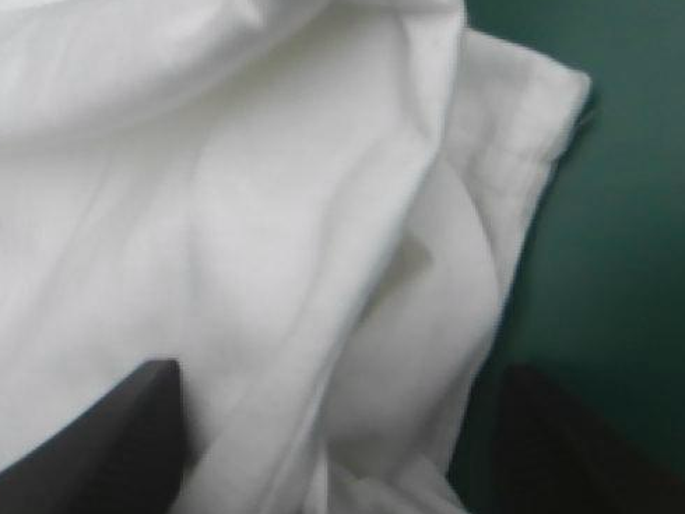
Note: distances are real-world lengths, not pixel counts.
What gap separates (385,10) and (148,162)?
0.062 metres

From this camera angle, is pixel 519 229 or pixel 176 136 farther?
pixel 176 136

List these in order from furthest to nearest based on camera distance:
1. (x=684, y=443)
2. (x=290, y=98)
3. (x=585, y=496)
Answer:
1. (x=290, y=98)
2. (x=684, y=443)
3. (x=585, y=496)

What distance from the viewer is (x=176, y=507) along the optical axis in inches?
4.67

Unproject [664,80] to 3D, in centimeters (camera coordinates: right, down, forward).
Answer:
(5.3, -2.9, 11.4)

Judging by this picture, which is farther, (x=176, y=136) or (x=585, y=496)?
(x=176, y=136)

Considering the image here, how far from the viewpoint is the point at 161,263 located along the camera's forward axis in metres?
0.143

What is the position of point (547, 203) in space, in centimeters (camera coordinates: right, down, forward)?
(3.6, -0.9, 12.2)

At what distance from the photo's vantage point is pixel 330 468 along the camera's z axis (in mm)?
126

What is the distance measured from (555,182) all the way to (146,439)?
0.079 m

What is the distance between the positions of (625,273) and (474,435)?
3.9 centimetres

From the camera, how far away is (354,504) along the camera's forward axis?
126 mm

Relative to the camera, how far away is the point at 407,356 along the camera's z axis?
0.407ft

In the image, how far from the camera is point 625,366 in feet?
0.382

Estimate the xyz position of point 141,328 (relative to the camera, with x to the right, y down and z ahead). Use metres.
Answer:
(-0.042, 0.015, 0.144)

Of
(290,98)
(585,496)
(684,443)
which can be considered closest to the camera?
(585,496)

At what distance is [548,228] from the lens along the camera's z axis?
121mm

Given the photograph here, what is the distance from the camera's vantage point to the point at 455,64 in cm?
12.5

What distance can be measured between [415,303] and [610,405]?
0.118 ft

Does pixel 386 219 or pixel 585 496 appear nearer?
pixel 585 496

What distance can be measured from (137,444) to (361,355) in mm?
43

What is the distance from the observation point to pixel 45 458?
0.085 m
